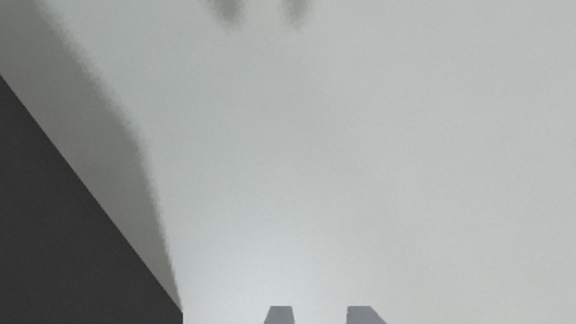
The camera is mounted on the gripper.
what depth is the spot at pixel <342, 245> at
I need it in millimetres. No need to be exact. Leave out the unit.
208
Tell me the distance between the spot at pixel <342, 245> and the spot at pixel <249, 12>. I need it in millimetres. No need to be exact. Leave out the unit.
76
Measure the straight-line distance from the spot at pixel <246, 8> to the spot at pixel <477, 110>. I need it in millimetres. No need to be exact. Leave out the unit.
72
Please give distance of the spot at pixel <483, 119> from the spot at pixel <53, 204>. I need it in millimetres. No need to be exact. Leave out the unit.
121
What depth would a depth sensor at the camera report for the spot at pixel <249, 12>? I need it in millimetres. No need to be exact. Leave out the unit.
178
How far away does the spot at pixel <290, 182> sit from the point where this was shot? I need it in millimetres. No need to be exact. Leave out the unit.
198
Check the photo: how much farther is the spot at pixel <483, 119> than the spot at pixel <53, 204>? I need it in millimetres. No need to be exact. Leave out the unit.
34
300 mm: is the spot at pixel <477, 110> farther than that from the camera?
no
